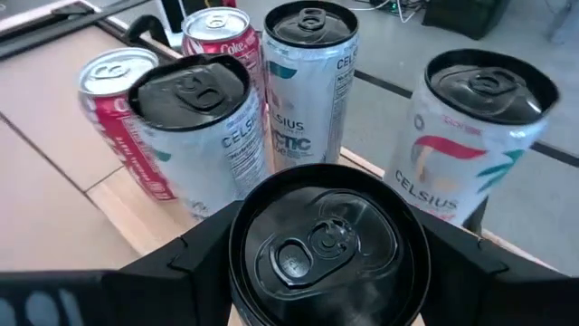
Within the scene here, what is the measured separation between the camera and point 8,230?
0.31 meters

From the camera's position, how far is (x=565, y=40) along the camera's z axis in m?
2.11

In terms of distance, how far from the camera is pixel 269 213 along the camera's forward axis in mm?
89

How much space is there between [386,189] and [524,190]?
1.56 metres

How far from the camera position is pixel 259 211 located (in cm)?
8.9

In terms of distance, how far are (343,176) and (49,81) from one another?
58.6 cm

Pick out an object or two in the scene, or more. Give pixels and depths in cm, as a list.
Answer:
- black-topped can (316, 240): 8.1 cm

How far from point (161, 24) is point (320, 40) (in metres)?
0.53

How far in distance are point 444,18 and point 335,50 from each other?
2.61 meters

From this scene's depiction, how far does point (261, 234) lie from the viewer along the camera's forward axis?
0.274ft

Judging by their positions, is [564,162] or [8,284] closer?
[8,284]

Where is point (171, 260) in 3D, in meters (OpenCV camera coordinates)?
(-0.026, 0.021, 0.063)

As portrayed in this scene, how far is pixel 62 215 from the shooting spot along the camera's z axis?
0.32m

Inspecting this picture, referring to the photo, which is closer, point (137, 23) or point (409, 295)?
point (409, 295)

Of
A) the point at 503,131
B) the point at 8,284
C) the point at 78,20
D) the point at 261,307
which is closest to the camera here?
the point at 8,284

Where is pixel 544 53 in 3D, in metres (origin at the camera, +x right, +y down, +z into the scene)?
(1.735, -0.769, 2.010)

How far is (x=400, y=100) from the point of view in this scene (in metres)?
1.72

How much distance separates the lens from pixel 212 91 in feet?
0.43
